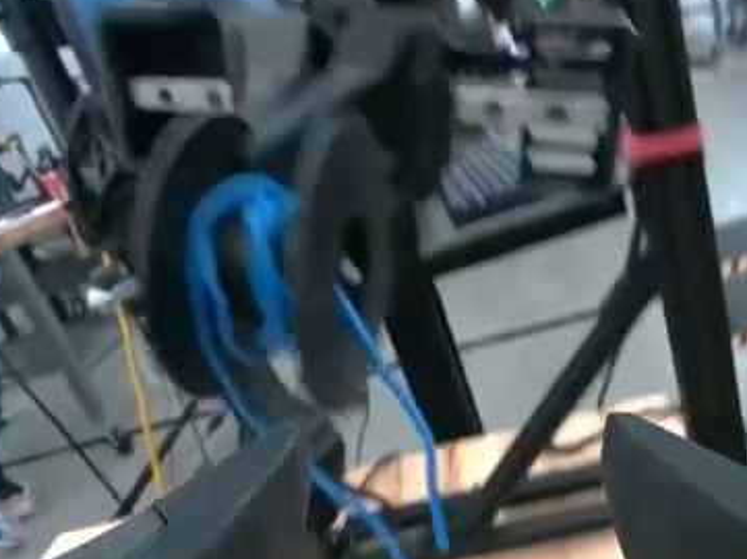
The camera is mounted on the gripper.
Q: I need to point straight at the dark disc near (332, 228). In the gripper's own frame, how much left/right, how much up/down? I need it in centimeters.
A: left 2.7cm, up 2.4cm
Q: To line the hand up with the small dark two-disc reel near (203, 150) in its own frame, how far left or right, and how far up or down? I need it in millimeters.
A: left 54mm, up 43mm
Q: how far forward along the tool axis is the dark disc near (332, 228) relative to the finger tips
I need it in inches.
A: approx. 2.4in
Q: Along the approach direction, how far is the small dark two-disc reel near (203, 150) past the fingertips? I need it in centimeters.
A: approx. 5.4cm
